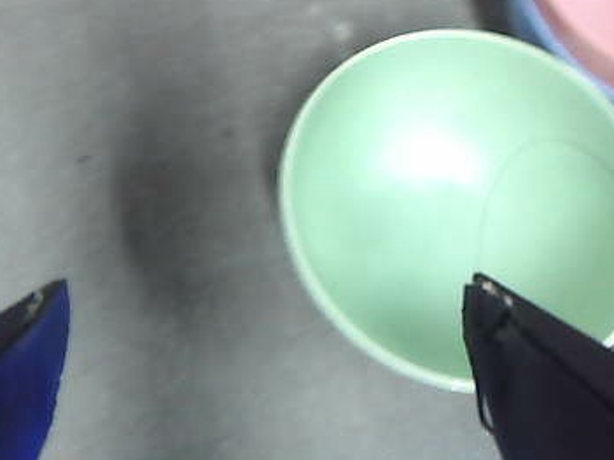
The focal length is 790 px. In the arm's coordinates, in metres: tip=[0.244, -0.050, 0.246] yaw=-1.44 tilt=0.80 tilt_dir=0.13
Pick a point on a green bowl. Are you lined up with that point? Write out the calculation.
Green bowl: pixel (466, 203)
Going straight down, the gripper lands at: (270, 437)
Gap right in the picture ≈ 0.096 m
Gap up in the picture ≈ 0.105 m
Picture right, in the arm's axes = (cos(yaw), sin(yaw)) = (cos(-1.44), sin(-1.44)) = (0.130, -0.991)
Picture up, in the arm's axes = (-sin(yaw), cos(yaw)) = (0.991, 0.130)
Move = gap right × picture right + gap up × picture up = 0.096 × (0.130, -0.991) + 0.105 × (0.991, 0.130) = (0.117, -0.081) m
New position = tip + move = (0.244, -0.050) + (0.117, -0.081) = (0.361, -0.131) m
Distance to move = √(0.117² + (-0.081)²) = 0.142 m
Lined up (within 0.02 m)? 0.142 ≥ 0.02, so no
